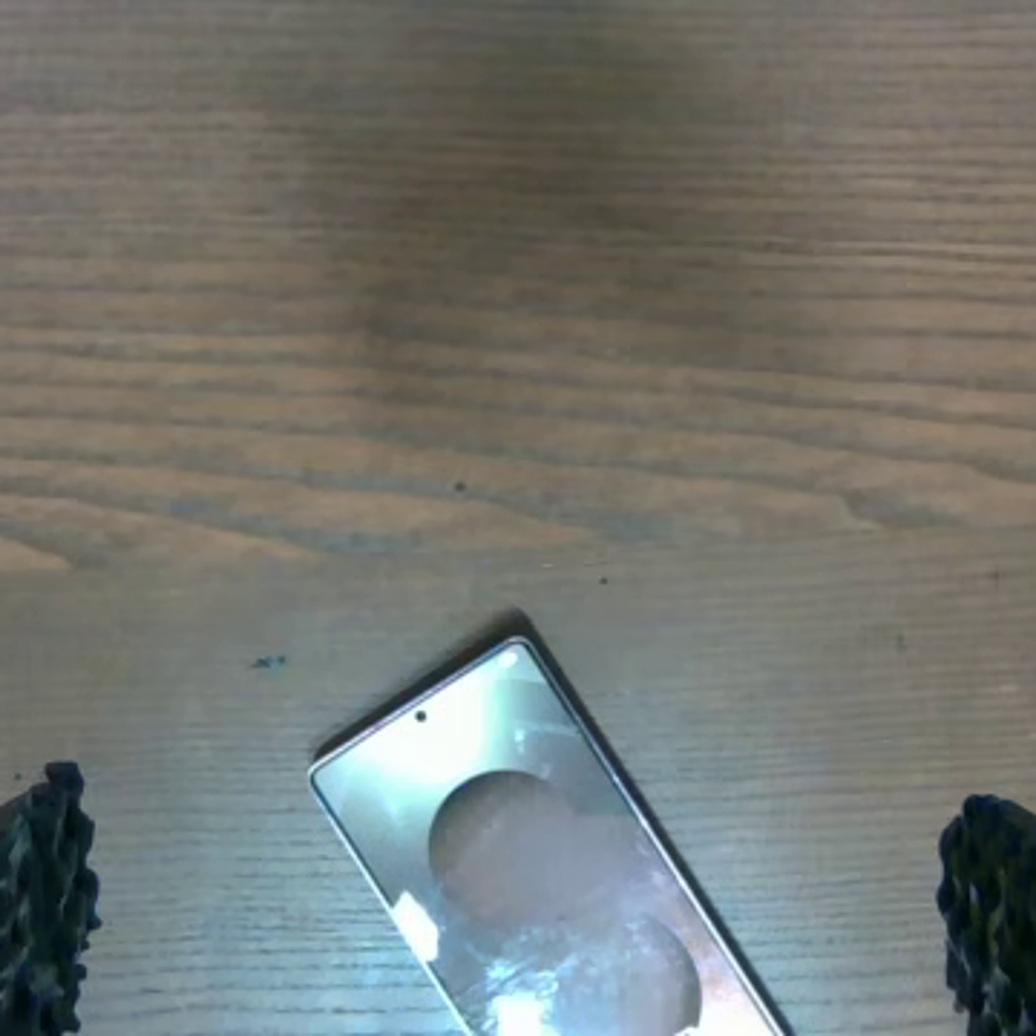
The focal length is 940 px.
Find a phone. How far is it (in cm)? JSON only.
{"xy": [553, 919], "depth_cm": 27.6}
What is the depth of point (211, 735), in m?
0.279
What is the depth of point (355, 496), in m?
0.286
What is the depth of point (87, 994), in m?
0.272
